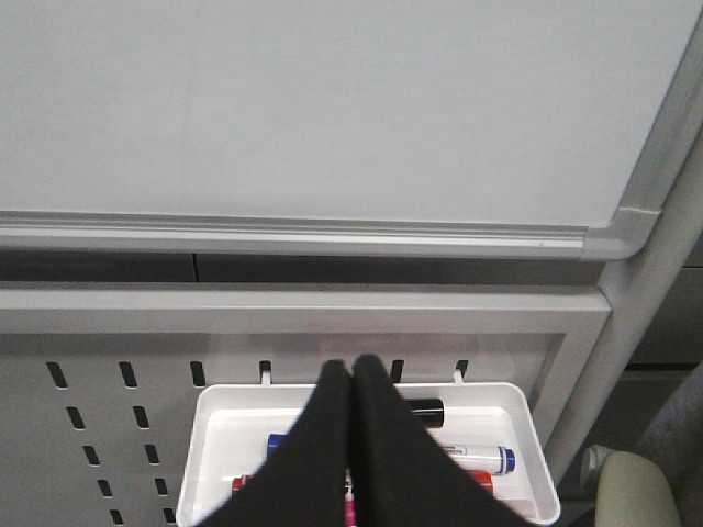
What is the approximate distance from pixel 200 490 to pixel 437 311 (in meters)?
0.162

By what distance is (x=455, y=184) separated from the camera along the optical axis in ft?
0.816

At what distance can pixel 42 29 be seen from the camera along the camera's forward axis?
0.643 ft

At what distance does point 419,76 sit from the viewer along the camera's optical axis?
0.216 metres

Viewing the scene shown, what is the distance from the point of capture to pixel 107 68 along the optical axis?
0.206m

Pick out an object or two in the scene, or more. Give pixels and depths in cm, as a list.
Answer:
- white perforated panel [99,407]: 33.6 cm
- board [328,99]: 22.0 cm
- black-capped marker [427,412]: 33.1 cm
- blue-capped marker [482,453]: 30.9 cm
- white tray [220,412]: 32.5 cm

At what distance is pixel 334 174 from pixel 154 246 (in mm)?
92

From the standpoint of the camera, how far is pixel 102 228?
250mm

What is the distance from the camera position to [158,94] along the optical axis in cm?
21.4

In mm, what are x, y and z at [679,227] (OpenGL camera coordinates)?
(153, 11, -257)

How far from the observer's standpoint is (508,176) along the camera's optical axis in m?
0.247

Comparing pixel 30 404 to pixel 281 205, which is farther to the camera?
pixel 30 404

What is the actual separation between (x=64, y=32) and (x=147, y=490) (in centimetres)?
32.6

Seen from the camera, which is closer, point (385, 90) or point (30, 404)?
point (385, 90)

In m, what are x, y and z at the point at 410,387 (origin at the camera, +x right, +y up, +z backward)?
(0.034, -0.085, -0.339)

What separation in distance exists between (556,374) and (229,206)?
22.5 cm

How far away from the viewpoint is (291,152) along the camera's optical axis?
0.233 metres

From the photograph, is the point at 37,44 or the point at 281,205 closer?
the point at 37,44
